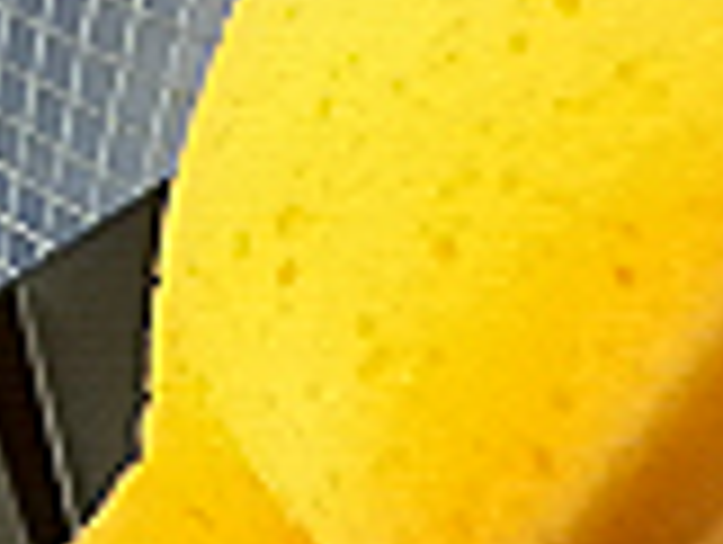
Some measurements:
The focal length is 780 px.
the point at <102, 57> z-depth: 0.728 m.
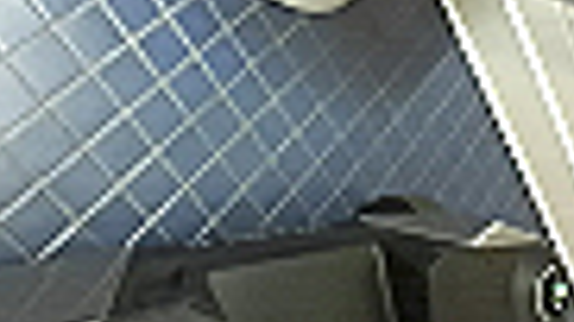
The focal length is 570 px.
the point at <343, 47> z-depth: 0.756 m.
